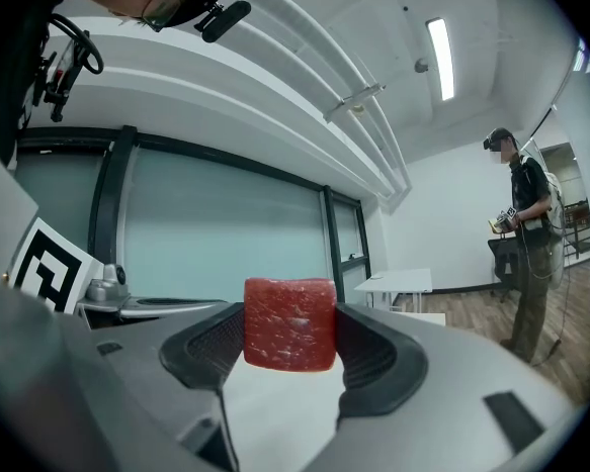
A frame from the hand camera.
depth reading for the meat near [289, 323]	0.102 meters
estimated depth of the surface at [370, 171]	1.777 meters
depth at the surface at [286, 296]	0.105 meters
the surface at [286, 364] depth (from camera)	0.096 meters
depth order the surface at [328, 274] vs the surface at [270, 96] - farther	the surface at [328, 274]
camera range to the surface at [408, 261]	2.581 meters
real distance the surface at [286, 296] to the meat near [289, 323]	0.020 meters
